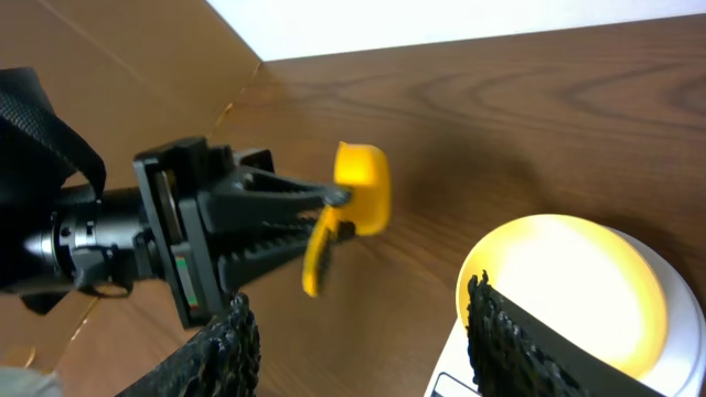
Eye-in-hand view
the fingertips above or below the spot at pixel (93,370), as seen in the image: above
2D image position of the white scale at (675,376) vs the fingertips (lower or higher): lower
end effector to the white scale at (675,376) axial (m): 0.080
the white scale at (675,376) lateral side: right
